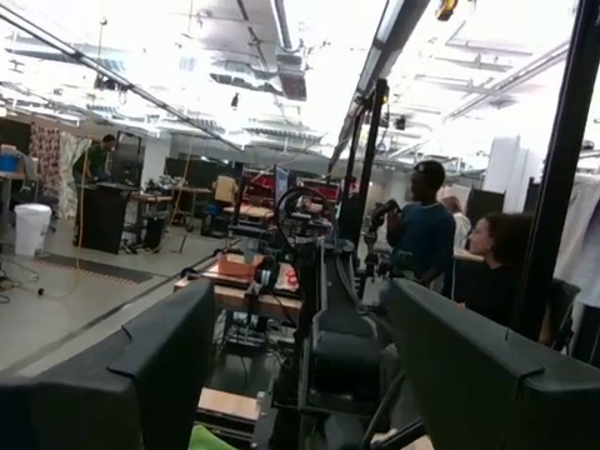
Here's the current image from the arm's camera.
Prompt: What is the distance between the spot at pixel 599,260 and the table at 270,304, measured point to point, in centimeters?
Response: 281.3 cm

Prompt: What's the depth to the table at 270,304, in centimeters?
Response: 182.8 cm

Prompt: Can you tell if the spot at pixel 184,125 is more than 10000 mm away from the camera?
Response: no

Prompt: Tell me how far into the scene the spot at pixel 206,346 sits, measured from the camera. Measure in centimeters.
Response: 9.4 cm

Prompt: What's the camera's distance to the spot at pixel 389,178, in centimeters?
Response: 572.2 cm

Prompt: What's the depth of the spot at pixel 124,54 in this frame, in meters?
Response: 5.542 m

